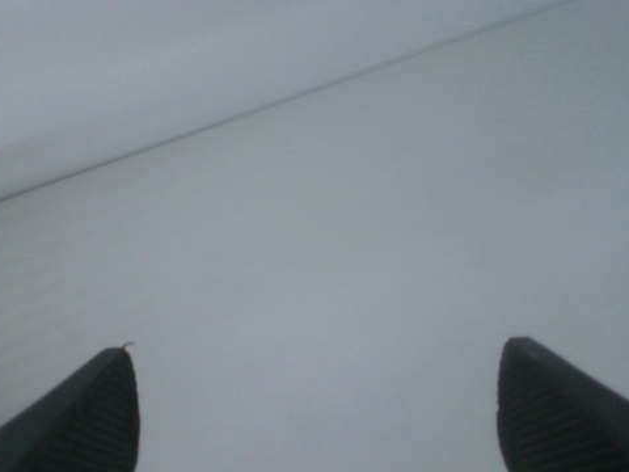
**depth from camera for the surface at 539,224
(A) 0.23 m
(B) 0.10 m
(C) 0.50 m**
C

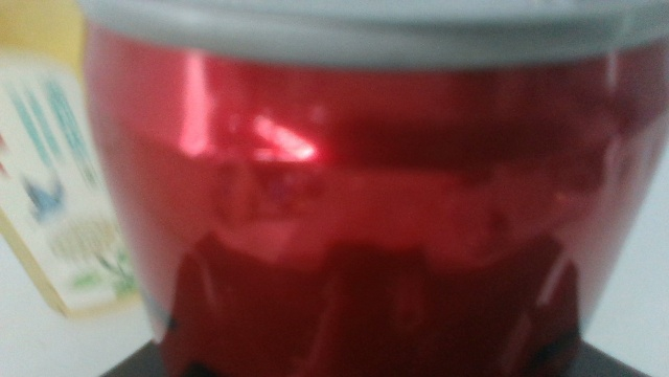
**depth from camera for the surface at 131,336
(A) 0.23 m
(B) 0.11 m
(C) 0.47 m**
A

